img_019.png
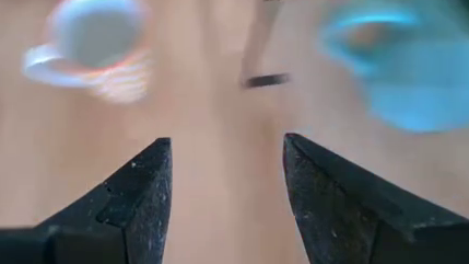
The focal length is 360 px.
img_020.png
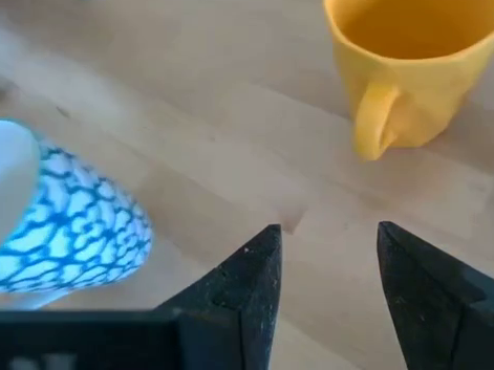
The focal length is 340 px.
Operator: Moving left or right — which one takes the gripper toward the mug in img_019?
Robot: left
